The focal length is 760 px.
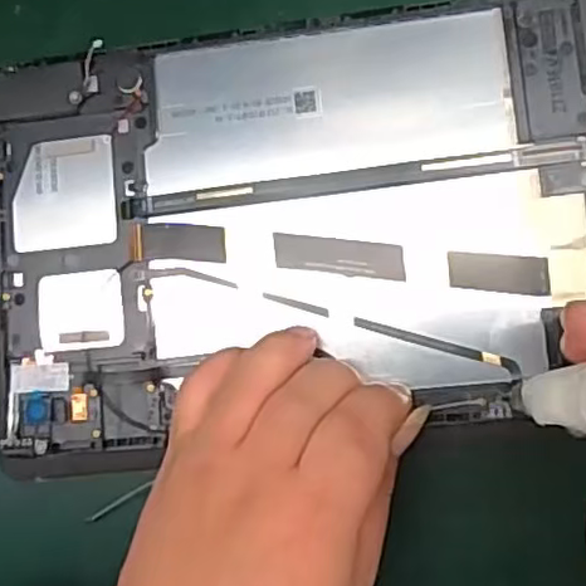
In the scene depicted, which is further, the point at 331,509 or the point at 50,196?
the point at 50,196

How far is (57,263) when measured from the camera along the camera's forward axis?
29.1 cm

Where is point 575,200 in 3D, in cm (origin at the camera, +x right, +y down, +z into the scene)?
(9.7, -3.2, 25.7)

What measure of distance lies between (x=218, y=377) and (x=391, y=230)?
79 mm

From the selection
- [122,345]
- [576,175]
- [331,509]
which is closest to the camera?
[331,509]

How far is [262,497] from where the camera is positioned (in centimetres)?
22.7

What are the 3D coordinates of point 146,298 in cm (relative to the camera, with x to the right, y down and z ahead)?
(-5.4, 0.2, 28.3)

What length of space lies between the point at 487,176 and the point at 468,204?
0.012 metres

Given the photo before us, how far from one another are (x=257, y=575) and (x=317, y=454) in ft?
0.119

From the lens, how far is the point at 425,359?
26.8cm

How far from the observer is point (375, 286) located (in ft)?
0.888

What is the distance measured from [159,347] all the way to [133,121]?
85mm

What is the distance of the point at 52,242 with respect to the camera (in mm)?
291

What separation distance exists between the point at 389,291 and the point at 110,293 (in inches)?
4.04

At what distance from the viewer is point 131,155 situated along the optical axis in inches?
11.24

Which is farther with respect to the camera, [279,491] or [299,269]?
[299,269]

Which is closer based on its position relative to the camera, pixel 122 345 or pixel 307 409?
pixel 307 409

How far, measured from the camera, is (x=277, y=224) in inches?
10.83

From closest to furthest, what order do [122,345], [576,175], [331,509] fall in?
[331,509] < [576,175] < [122,345]

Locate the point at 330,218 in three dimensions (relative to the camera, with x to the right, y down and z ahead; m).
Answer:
(0.013, -0.027, 0.271)

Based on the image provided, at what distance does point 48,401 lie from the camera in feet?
0.939

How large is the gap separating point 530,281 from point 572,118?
0.190 ft

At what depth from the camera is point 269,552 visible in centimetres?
22.2
